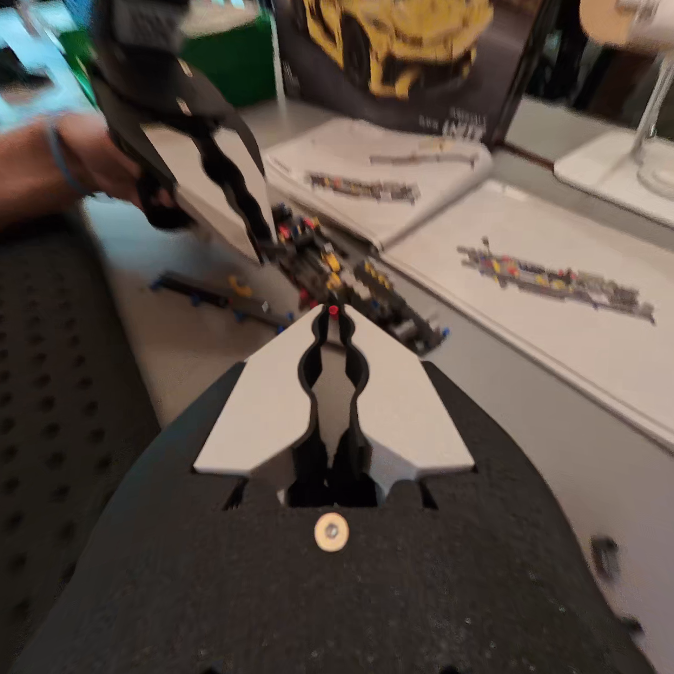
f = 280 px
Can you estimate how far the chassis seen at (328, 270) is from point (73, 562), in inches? 9.6 inches
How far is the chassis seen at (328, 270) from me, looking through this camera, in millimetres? 260 millimetres
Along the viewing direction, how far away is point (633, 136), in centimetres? 38.2 centimetres
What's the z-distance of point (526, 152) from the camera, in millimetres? 378 millimetres
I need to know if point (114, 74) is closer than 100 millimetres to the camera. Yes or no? no
